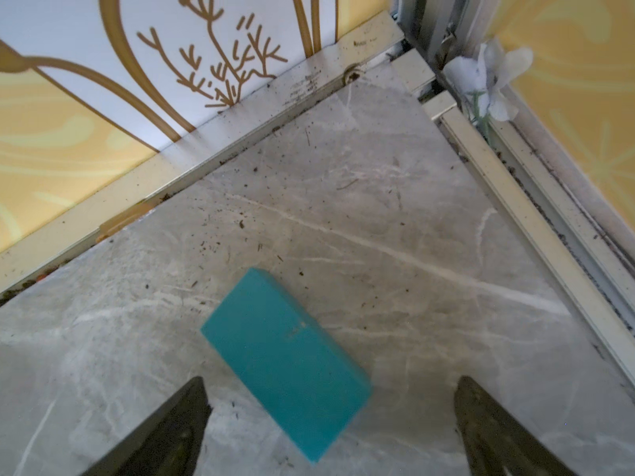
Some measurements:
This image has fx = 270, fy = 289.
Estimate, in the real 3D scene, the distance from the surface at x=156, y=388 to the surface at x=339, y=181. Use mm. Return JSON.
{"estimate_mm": 114}
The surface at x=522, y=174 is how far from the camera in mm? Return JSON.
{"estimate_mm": 159}
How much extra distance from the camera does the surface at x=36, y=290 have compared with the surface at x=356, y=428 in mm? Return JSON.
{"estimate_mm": 32}
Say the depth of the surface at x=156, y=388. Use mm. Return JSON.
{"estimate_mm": 112}
